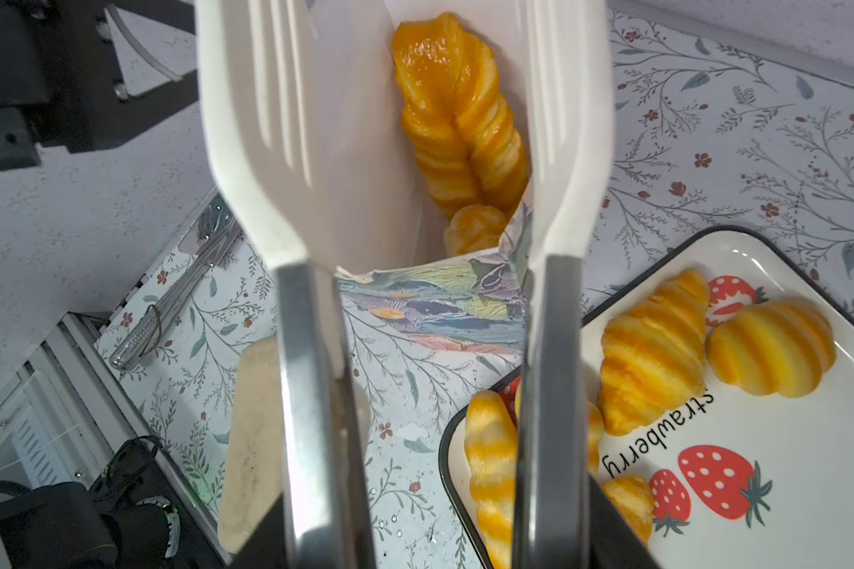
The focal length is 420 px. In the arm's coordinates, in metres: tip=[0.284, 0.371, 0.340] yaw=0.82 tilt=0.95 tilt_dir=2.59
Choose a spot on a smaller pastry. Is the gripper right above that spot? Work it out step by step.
Smaller pastry: at (474, 229)
Spot straight below the gripper: (535, 451)
Error right in the image ≈ -0.033 m
Error up in the image ≈ 0.174 m
Image right, in the arm's axes = (cos(yaw), sin(yaw)) = (cos(0.82), sin(0.82)) = (0.682, 0.731)
Image up, in the arm's axes = (-sin(yaw), cos(yaw)) = (-0.731, 0.682)
Move = error right × image right + error up × image up = -0.033 × (0.682, 0.731) + 0.174 × (-0.731, 0.682) = (-0.150, 0.095) m
Target = tip + move = (0.284, 0.371) + (-0.150, 0.095) = (0.134, 0.466) m
Length of the move = √((-0.150)² + 0.095²) = 0.178 m
Lined up (within 0.02 m)? 0.178 ≥ 0.02, so no
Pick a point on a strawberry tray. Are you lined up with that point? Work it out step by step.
Strawberry tray: at (818, 499)
Spot straight below the gripper: (535, 451)
Error right in the image ≈ 0.206 m
Error up in the image ≈ -0.032 m
Image right, in the arm's axes = (cos(yaw), sin(yaw)) = (cos(0.82), sin(0.82)) = (0.682, 0.731)
Image up, in the arm's axes = (-sin(yaw), cos(yaw)) = (-0.731, 0.682)
Move = error right × image right + error up × image up = 0.206 × (0.682, 0.731) + (-0.032) × (-0.731, 0.682) = (0.164, 0.129) m
Target = tip + move = (0.284, 0.371) + (0.164, 0.129) = (0.448, 0.500) m
Length of the move = √(0.164² + 0.129²) = 0.209 m
Lined up (within 0.02 m)? 0.209 ≥ 0.02, so no
